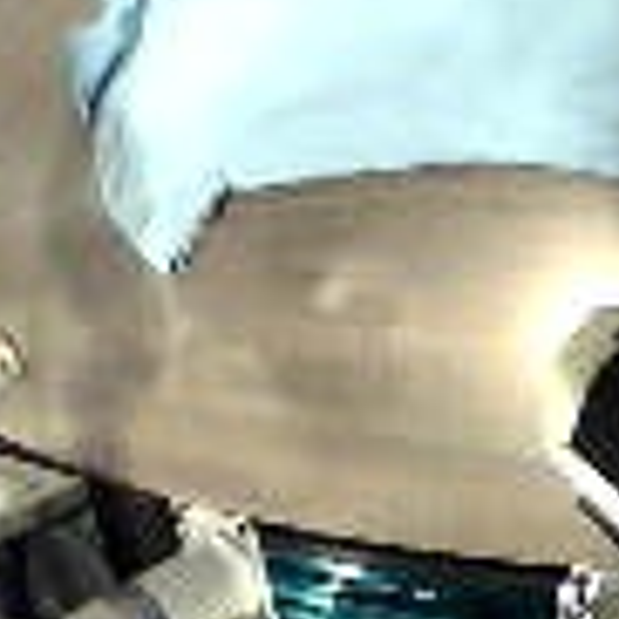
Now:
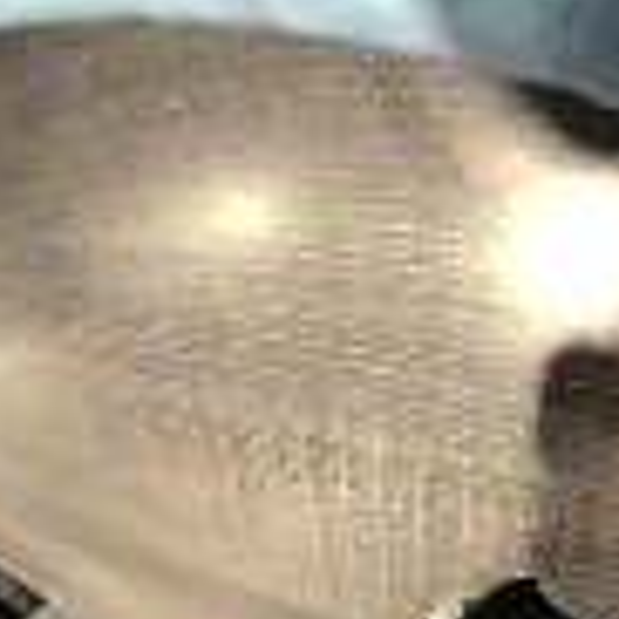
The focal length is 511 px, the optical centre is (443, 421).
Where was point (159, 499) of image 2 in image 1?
[357, 388]
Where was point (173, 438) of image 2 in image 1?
[376, 351]
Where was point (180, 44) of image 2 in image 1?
[405, 191]
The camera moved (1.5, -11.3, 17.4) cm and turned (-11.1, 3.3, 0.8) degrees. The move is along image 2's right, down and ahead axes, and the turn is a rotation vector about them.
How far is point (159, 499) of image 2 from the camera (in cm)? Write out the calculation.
Same point in image 1: (357, 388)
Lens distortion: too large to triangulate
Depth by eye ≈ 15.5 cm
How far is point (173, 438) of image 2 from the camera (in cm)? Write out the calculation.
Same point in image 1: (376, 351)
Lens distortion: too large to triangulate
Depth by eye ≈ 13.9 cm
